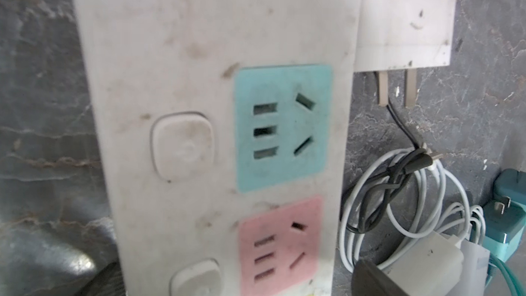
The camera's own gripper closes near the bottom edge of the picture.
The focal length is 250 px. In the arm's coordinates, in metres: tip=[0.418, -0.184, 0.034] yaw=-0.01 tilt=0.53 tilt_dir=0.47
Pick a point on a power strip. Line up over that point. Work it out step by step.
Power strip: at (218, 13)
Going straight down, the gripper lands at: (237, 280)
Error right in the image ~ -0.010 m
Error up in the image ~ 0.084 m
Image right, in the arm's axes = (cos(yaw), sin(yaw)) = (cos(-0.01), sin(-0.01)) = (1.000, -0.010)
Image up, in the arm's axes = (-sin(yaw), cos(yaw)) = (0.010, 1.000)
Move = error right * image right + error up * image up = -0.010 * (1.000, -0.010) + 0.084 * (0.010, 1.000) = (-0.009, 0.084) m
Goal = tip + move = (0.418, -0.184) + (-0.009, 0.084) = (0.409, -0.100) m
Distance to move = sqrt((-0.009)**2 + 0.084**2) = 0.084 m
Lined up already (within 0.02 m)? 0.084 >= 0.02, so no
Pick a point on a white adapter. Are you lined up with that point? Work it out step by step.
White adapter: at (426, 272)
Going straight down, the gripper lands at: (237, 280)
Error right in the image ~ 0.134 m
Error up in the image ~ -0.047 m, ignoring height (the point only appears above the landing spot because of the viewpoint)
Image right, in the arm's axes = (cos(yaw), sin(yaw)) = (cos(-0.01), sin(-0.01)) = (1.000, -0.010)
Image up, in the arm's axes = (-sin(yaw), cos(yaw)) = (0.010, 1.000)
Move = error right * image right + error up * image up = 0.134 * (1.000, -0.010) + (-0.047) * (0.010, 1.000) = (0.134, -0.048) m
Goal = tip + move = (0.418, -0.184) + (0.134, -0.048) = (0.552, -0.232) m
Distance to move = sqrt(0.134**2 + (-0.048)**2) = 0.142 m
Lined up (within 0.02 m)? 0.142 >= 0.02, so no
